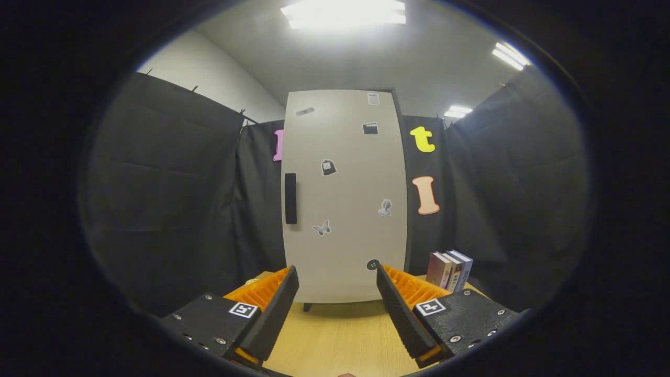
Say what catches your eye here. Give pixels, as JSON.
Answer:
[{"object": "dark vertical handle", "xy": [290, 198]}, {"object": "cabinet", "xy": [345, 196]}, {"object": "table", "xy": [335, 335]}]

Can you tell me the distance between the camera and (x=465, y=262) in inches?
17.36

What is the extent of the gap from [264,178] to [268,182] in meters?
0.042

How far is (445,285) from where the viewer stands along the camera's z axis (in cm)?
50.3

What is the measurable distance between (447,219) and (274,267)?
129.4 cm

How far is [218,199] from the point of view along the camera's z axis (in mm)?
868

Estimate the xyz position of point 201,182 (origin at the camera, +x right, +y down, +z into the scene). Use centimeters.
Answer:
(-80.7, -5.4, 73.0)

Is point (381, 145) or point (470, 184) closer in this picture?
point (381, 145)

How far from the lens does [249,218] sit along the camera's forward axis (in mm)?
1000

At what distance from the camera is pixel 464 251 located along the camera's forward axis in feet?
2.944

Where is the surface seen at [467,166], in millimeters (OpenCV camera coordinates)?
(919, -202, 947)

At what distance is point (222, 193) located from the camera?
0.900m

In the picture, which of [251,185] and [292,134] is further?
[251,185]

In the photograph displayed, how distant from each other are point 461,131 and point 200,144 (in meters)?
1.765

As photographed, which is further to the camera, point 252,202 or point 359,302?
point 252,202

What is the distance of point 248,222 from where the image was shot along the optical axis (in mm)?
1001

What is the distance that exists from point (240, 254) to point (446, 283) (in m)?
1.233

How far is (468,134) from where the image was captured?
0.875 m
